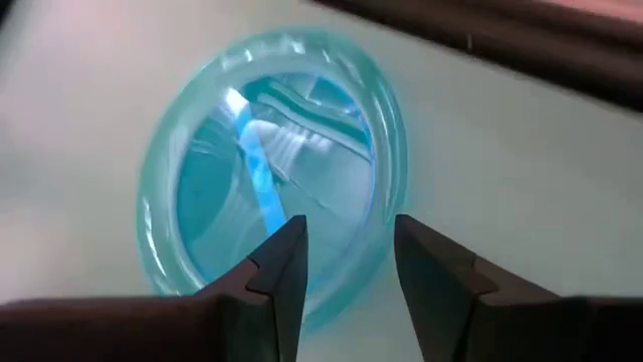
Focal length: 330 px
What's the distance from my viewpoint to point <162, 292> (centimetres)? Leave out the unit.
17.4
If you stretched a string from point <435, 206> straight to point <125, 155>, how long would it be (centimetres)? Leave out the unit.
20.2
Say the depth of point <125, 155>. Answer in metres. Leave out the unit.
0.219
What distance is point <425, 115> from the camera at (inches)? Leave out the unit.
5.3
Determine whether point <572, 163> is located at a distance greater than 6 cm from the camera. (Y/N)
Y
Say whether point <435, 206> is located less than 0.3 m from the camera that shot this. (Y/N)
Y
